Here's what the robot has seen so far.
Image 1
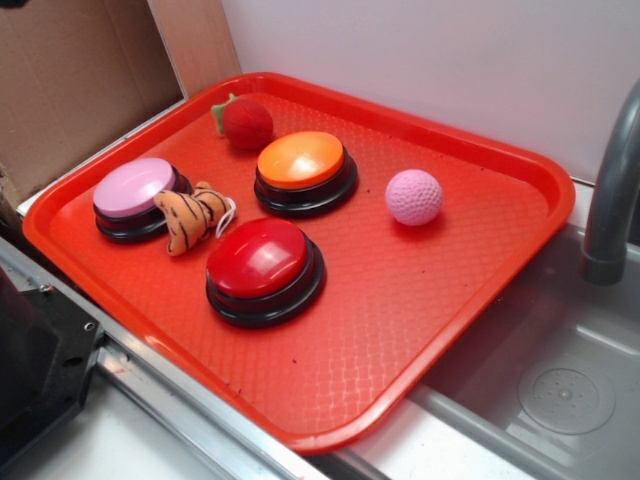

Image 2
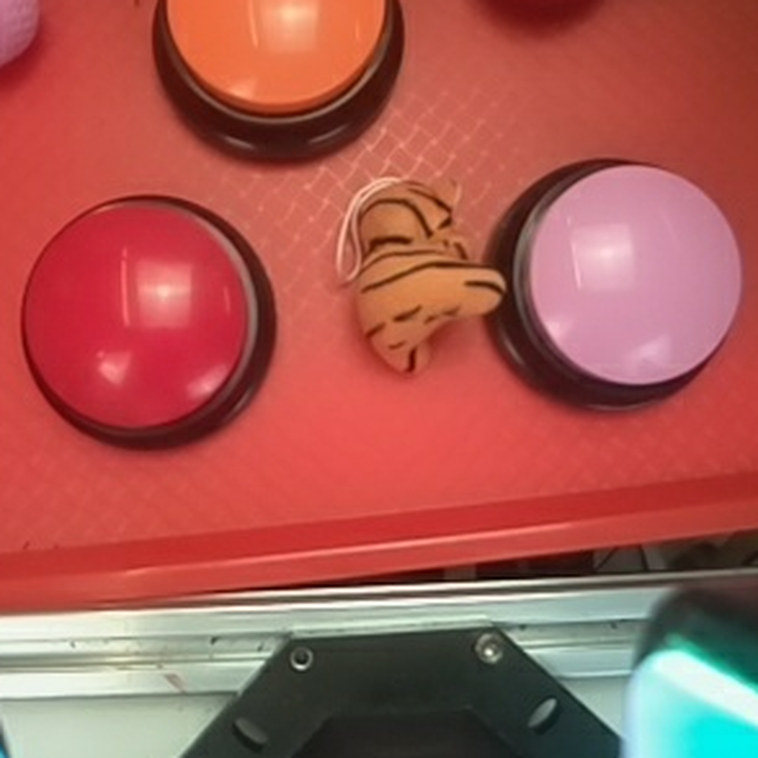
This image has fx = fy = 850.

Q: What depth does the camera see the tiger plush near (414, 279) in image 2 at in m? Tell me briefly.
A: That's 0.27 metres.
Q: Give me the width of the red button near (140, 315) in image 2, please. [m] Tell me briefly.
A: The red button near (140, 315) in image 2: about 0.09 metres.
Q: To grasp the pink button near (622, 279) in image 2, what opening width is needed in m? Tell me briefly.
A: roughly 0.07 metres
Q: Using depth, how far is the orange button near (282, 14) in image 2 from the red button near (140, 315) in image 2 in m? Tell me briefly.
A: Roughly 0.11 metres in a straight line.
